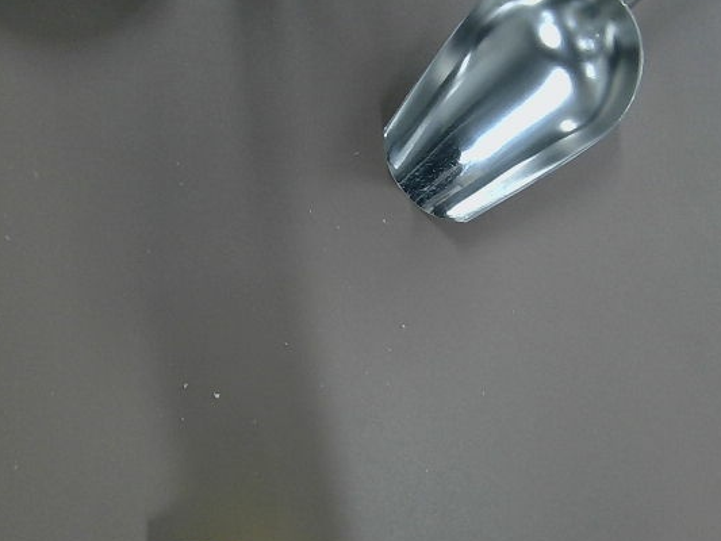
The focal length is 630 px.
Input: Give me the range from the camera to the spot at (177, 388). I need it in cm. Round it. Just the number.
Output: 38
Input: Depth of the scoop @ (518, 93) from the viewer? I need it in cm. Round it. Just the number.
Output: 34
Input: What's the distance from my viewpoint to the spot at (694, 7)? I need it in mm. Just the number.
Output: 353
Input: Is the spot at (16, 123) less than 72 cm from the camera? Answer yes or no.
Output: yes
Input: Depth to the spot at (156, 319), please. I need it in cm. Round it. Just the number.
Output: 38
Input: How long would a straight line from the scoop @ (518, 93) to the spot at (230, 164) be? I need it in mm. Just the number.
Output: 170
